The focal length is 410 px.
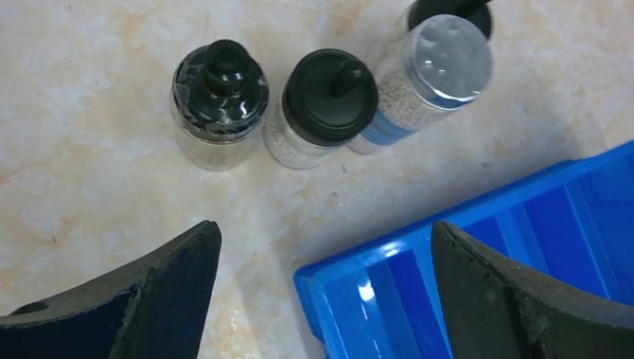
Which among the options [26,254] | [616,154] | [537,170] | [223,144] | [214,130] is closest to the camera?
[214,130]

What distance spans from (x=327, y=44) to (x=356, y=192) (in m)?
0.144

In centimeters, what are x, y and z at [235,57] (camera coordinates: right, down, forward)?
(-4.3, -6.5, 21.7)

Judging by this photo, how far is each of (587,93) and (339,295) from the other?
37.8cm

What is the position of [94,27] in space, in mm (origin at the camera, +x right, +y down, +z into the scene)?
(-185, -126, 339)

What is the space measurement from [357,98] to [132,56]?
0.203m

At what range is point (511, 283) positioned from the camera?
0.088 metres

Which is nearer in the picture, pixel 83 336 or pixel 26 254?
pixel 83 336

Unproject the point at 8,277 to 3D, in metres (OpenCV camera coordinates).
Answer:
(-0.224, 0.071, 0.297)

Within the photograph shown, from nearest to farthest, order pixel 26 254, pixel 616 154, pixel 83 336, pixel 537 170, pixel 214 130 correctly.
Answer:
pixel 83 336 < pixel 214 130 < pixel 26 254 < pixel 616 154 < pixel 537 170

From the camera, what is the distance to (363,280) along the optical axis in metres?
0.363

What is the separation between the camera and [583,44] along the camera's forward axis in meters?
0.482

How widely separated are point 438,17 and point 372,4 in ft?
0.601

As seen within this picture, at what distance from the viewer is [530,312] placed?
78 mm

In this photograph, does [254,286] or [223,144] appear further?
[254,286]

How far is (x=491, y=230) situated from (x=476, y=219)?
4.16 inches

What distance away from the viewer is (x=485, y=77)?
0.250 m

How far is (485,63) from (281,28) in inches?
7.99

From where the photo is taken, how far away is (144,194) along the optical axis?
33.0cm

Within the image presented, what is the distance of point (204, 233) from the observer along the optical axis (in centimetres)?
13.0

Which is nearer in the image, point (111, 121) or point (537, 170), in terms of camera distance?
point (111, 121)

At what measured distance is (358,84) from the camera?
243 mm

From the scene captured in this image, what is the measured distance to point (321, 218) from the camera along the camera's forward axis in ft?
1.197
